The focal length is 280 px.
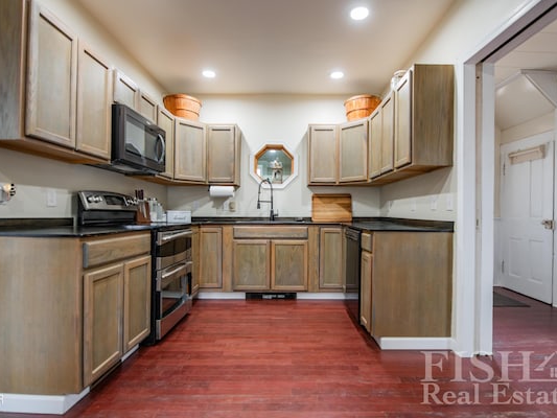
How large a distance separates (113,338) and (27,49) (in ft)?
5.45

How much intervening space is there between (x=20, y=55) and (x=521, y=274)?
17.3ft

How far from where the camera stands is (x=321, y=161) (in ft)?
12.0

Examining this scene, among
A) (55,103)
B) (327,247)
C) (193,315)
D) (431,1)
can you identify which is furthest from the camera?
(327,247)

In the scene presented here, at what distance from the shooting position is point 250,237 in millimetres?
3347

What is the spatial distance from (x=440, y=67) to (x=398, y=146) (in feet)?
2.07

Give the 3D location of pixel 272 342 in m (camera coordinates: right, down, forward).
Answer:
(-0.06, 1.07, 2.27)

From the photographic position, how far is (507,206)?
405cm

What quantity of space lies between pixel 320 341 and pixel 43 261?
1.99 m

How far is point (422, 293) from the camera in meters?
2.26

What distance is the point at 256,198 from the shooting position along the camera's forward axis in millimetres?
3901

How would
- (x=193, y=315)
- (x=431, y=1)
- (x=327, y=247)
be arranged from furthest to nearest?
(x=327, y=247), (x=193, y=315), (x=431, y=1)

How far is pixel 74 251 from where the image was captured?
135 centimetres

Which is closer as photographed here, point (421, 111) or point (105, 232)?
point (105, 232)

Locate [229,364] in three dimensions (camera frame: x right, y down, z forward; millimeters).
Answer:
(-342, 1065, 1908)

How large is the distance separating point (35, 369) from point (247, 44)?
2.92 metres

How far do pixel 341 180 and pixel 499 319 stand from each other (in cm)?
210

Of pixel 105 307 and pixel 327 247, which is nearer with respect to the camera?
pixel 105 307

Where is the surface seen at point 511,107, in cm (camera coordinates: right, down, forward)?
(290, -128, 375)

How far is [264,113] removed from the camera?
3902 millimetres

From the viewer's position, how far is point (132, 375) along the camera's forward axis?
1.73 meters

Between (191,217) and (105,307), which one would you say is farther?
(191,217)

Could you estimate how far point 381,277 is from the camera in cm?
224
